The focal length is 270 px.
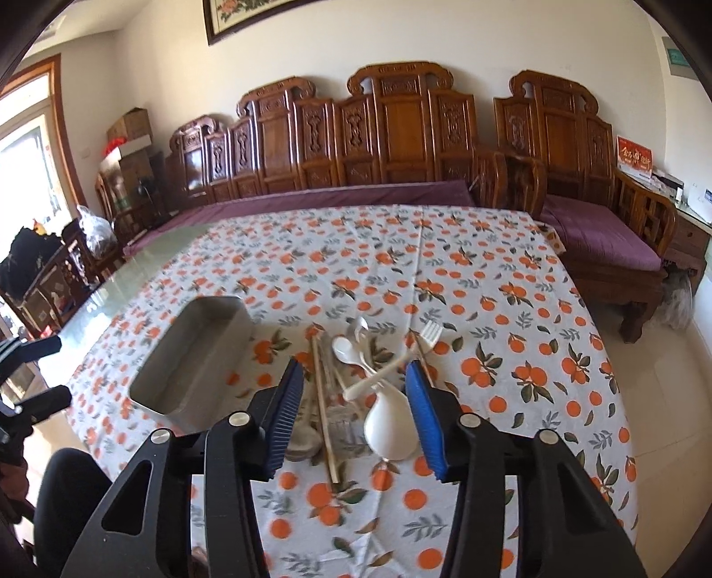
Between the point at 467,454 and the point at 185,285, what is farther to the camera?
the point at 185,285

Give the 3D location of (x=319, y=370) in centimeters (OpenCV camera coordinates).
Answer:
(-4.3, 8.6, 32.7)

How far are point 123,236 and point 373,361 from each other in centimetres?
197.9

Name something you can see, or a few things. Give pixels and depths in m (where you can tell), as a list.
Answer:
- wooden armchair (600, 214)
- white fork (429, 335): 0.346 m
- carved wooden bench (400, 147): 1.162 m

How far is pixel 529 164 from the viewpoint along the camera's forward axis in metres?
0.64

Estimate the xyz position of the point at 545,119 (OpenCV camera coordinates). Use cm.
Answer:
(91.4, -86.4, 85.0)

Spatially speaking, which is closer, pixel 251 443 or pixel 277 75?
pixel 251 443

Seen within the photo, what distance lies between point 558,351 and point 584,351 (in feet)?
0.15

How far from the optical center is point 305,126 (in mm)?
1229

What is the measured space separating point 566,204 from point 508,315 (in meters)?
0.99

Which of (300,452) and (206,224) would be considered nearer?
(300,452)

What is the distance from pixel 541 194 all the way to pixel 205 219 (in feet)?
5.08

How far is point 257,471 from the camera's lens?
61 mm

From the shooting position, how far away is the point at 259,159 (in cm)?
138.4

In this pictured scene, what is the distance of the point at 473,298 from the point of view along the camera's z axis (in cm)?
38.8

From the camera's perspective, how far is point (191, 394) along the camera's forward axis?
0.825 feet

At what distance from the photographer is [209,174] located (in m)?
1.51

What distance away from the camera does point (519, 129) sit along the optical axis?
937 mm
